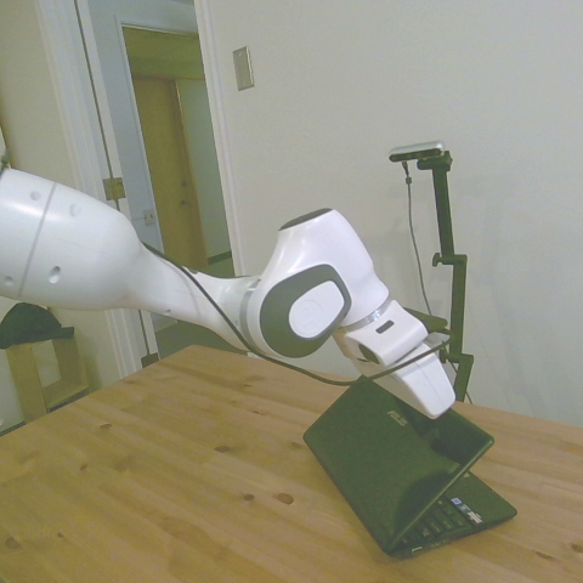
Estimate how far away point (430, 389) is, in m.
0.507
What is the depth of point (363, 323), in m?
0.543
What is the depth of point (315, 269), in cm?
50.5
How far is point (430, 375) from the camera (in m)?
0.507
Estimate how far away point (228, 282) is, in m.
0.592
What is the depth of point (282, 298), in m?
0.483
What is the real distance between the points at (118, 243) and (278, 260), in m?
0.174
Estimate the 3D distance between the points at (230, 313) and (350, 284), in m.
0.141
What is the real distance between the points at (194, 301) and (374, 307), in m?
0.208
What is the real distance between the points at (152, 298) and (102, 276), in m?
0.125
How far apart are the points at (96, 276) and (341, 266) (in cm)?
25.6
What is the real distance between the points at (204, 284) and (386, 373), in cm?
24.4
